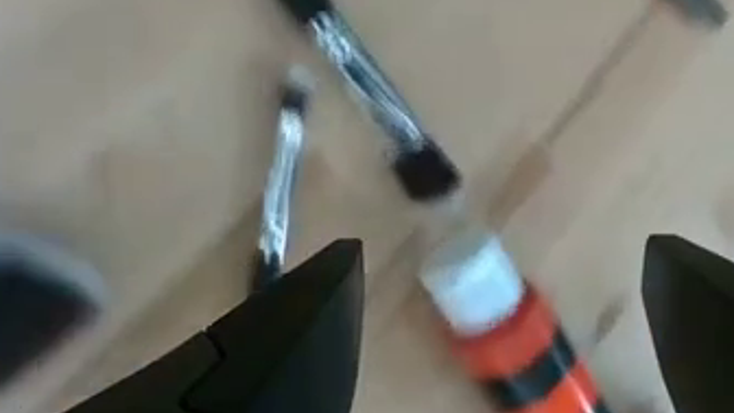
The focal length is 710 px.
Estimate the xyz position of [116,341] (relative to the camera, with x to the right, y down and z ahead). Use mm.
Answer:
(-64, 35, 198)

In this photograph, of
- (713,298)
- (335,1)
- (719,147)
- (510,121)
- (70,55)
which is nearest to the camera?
(713,298)

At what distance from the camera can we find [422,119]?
231 millimetres

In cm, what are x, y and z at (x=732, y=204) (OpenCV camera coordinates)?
(15.9, -0.1, 29.3)

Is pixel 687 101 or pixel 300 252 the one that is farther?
pixel 687 101

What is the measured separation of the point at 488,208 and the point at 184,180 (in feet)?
0.33

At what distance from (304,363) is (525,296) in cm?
14.9

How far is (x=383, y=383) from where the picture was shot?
0.756ft

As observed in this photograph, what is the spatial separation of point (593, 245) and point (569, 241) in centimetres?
1.2

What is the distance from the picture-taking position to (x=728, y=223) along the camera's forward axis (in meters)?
0.29

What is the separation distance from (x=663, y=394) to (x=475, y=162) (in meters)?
0.13

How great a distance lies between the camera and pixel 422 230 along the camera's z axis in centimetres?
23.3

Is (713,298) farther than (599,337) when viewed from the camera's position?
No

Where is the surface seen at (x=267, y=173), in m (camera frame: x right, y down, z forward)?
(-0.028, -0.010, 0.212)

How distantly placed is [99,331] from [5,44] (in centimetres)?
7.6

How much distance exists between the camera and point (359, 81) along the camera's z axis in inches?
8.53

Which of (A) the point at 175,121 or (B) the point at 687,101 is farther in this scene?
(B) the point at 687,101

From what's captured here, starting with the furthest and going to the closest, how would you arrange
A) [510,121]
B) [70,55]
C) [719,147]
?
[719,147] > [510,121] > [70,55]

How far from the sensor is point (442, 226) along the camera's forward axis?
0.24 meters

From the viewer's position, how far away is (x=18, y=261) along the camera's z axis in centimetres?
17.6

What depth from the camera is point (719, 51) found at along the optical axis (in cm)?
28.6

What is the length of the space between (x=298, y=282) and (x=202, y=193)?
4.74 inches

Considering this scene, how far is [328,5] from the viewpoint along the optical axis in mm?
207
